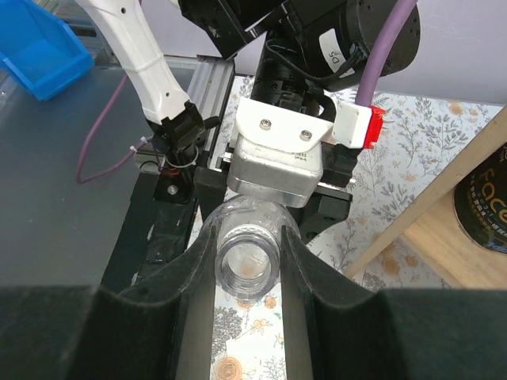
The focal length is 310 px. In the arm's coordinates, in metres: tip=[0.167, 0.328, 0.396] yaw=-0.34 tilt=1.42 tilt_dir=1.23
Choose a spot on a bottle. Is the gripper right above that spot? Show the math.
Bottle: pixel (249, 223)
Going straight down, the gripper lands at: (250, 233)
Offset right in the image ≈ -0.002 m
Offset up in the image ≈ -0.002 m
Image right, in the arm's axes = (cos(yaw), sin(yaw)) = (cos(-0.34), sin(-0.34)) = (0.943, -0.333)
Image up, in the arm's axes = (-sin(yaw), cos(yaw)) = (0.333, 0.943)
Move = offset right × image right + offset up × image up = -0.002 × (0.943, -0.333) + (-0.002) × (0.333, 0.943) = (-0.003, -0.001) m
Target = tip + move = (0.167, 0.328) + (-0.003, -0.001) = (0.164, 0.327) m
Distance to move = √((-0.003)² + (-0.001)²) = 0.003 m
Lined up (within 0.02 m)? 0.003 < 0.02, so yes
